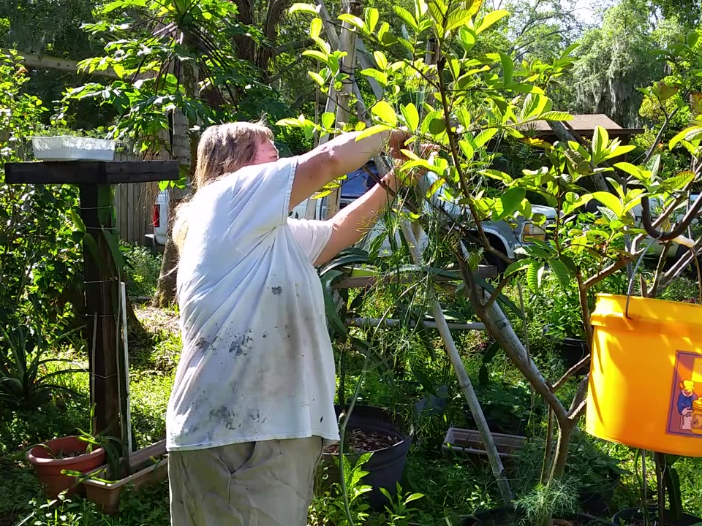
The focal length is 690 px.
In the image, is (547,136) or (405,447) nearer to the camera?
(405,447)

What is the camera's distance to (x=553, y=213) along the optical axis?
6942 mm

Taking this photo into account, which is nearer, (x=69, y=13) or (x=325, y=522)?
(x=325, y=522)

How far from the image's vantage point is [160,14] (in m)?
4.69

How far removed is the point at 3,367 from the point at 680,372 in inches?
145

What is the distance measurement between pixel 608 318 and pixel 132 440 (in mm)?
2558

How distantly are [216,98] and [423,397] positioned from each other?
2759 millimetres

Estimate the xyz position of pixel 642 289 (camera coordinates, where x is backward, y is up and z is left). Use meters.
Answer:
(-2.17, -0.08, -0.90)

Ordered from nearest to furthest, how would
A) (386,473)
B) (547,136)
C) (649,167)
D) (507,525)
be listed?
(649,167) < (507,525) < (386,473) < (547,136)

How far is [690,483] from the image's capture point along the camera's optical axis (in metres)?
3.37

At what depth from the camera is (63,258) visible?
4273 millimetres

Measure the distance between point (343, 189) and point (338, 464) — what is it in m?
5.41

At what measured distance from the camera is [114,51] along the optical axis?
16.5 feet

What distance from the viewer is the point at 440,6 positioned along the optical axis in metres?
1.45

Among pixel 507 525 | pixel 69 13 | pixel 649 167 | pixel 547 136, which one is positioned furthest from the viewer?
pixel 69 13

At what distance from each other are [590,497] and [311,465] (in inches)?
58.6

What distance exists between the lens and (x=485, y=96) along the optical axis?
2007 millimetres

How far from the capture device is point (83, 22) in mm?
17647

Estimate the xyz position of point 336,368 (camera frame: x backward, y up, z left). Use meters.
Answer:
(-4.28, -0.65, 0.09)

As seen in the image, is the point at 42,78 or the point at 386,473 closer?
the point at 386,473

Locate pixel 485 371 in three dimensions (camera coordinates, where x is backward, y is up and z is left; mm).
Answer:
(-4005, -623, -769)

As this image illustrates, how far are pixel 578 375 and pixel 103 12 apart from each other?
4245 millimetres

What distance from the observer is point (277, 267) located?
1.86 meters
